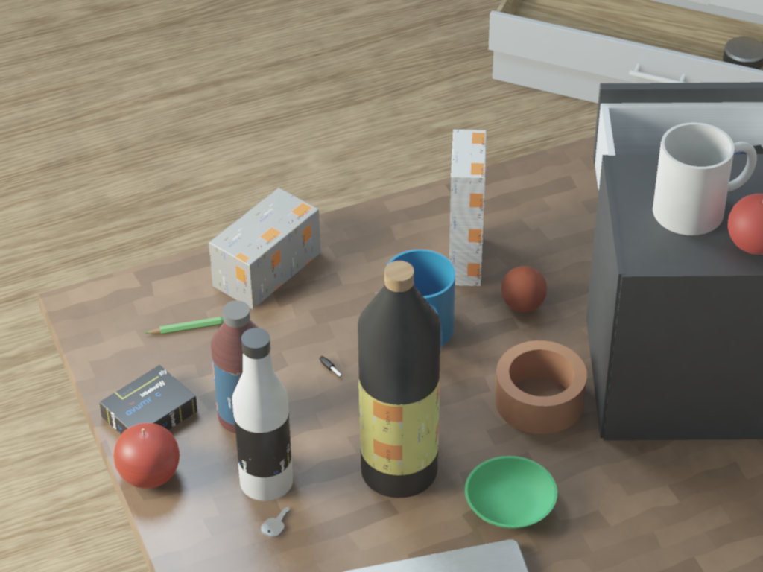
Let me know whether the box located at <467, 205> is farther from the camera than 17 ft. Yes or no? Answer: No
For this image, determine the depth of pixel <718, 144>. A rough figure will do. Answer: 7 ft
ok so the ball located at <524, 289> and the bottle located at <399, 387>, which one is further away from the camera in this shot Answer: The ball
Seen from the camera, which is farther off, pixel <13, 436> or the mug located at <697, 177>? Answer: Pixel <13, 436>
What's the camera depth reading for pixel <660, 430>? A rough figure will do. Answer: 7 ft
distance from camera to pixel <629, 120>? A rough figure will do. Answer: 7 ft
